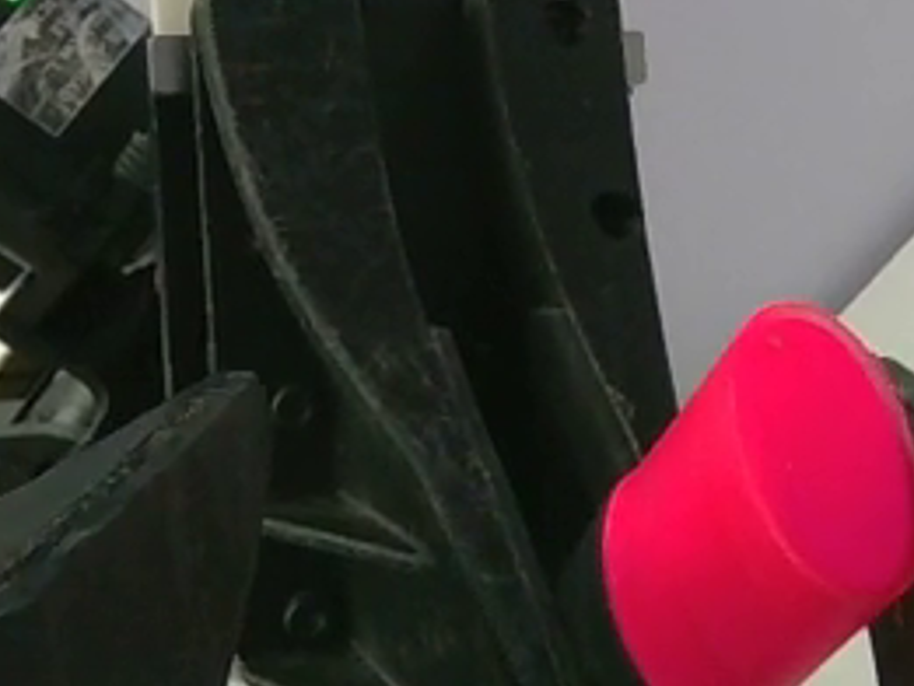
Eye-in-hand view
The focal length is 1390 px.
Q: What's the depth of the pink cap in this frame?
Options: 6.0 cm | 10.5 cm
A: 10.5 cm
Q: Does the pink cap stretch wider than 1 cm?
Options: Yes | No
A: Yes
